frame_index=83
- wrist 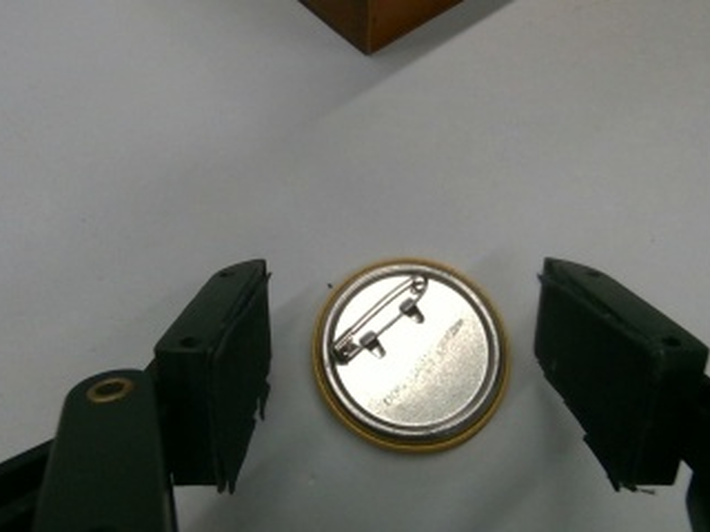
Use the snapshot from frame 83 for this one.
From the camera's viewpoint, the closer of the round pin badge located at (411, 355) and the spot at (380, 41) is the round pin badge located at (411, 355).
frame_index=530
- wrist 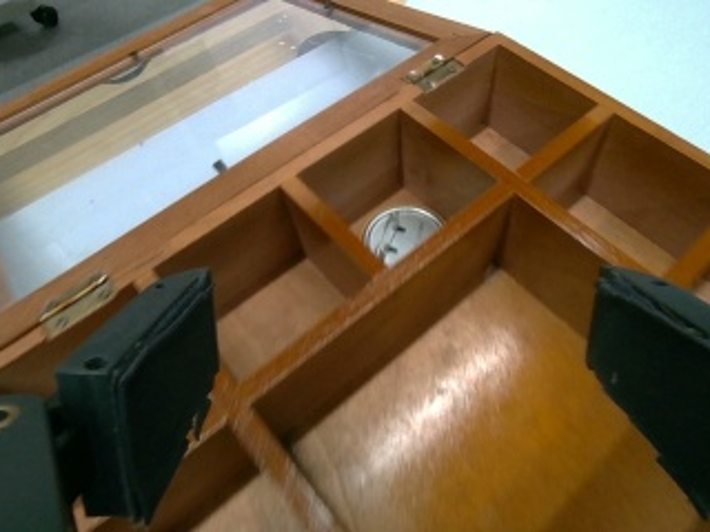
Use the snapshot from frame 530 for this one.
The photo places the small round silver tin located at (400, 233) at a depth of twenty-three centimetres.
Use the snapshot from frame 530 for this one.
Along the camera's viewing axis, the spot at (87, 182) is twenty-six centimetres out.
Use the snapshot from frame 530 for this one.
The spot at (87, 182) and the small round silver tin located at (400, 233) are seventeen centimetres apart.
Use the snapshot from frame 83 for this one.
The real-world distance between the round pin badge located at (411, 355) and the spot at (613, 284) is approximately five centimetres.
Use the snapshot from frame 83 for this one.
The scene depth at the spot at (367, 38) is fifteen centimetres.
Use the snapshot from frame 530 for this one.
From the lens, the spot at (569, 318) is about twenty centimetres away.
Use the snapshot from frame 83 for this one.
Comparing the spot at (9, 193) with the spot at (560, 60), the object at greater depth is the spot at (560, 60).
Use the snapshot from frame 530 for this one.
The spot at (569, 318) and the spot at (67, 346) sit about nineteen centimetres from each other.
